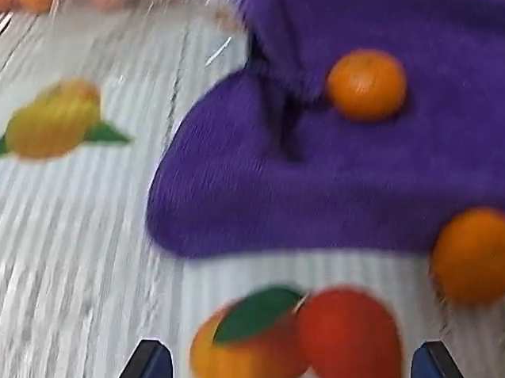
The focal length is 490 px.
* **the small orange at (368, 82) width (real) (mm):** 43
